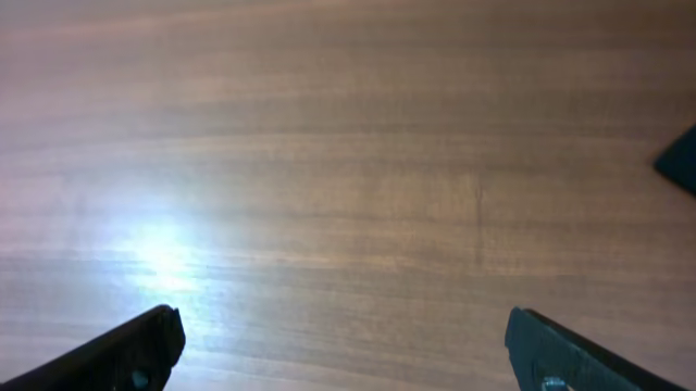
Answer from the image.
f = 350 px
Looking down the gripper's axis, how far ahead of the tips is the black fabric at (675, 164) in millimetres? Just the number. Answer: 231
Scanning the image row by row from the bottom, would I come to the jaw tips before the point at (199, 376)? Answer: no
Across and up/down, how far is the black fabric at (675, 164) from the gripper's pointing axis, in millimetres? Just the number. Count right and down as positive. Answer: [300, 36]
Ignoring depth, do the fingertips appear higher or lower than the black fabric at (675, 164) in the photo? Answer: lower
